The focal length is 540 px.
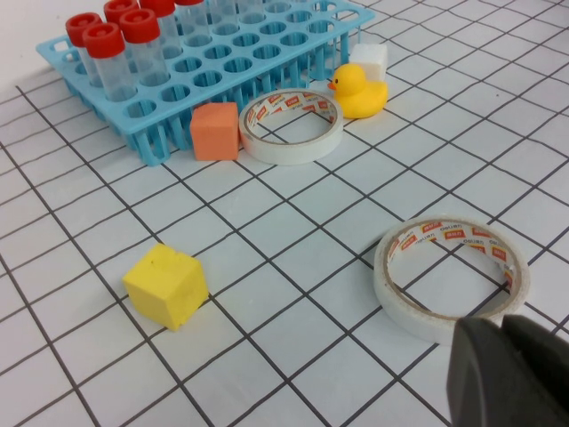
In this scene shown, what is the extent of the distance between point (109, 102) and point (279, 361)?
263mm

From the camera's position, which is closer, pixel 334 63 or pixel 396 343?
pixel 396 343

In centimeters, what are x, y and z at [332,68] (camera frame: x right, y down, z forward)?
(4.7, -15.3, 55.2)

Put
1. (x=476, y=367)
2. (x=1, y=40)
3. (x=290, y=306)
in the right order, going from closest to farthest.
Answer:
(x=476, y=367), (x=290, y=306), (x=1, y=40)

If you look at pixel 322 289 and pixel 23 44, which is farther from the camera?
pixel 23 44

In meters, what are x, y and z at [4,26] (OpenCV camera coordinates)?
(-0.286, -0.196, 0.553)

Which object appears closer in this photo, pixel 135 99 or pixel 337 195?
pixel 337 195

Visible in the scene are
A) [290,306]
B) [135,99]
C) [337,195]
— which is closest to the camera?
[290,306]

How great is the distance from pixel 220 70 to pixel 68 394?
0.951ft

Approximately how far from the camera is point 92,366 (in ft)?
1.058

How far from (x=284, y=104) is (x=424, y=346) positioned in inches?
10.86

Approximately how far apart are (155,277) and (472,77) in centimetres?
37.2

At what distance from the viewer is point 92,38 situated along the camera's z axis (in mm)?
402

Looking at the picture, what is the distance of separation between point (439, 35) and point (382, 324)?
391 mm

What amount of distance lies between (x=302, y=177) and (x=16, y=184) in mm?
239

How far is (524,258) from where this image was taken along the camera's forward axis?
1.183ft

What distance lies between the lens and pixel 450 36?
59.4cm

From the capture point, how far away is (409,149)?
1.492ft

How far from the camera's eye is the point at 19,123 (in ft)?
1.720

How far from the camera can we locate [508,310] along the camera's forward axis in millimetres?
317

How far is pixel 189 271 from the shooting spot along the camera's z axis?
32.6 centimetres

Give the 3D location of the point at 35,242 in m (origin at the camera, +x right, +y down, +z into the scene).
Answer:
(-0.186, 0.017, 0.402)

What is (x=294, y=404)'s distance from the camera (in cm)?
29.7
